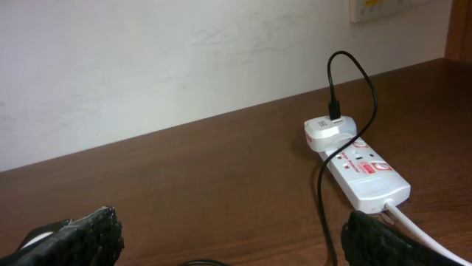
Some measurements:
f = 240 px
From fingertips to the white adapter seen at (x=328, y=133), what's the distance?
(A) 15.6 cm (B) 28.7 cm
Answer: (B)
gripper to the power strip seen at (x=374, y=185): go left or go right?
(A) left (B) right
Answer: (B)
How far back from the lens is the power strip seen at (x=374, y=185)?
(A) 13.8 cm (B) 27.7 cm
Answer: (B)
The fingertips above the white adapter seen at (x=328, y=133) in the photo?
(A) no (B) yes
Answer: (A)
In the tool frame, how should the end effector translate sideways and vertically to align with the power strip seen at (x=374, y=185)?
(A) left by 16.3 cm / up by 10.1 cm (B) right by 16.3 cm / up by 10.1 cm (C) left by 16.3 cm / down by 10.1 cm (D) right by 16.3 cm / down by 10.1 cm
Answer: (D)
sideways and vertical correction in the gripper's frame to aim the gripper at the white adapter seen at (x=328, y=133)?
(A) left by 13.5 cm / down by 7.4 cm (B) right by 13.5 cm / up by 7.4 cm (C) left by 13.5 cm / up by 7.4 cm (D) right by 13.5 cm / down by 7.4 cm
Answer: (D)
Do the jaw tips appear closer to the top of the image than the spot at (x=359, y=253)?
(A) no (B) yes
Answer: (B)
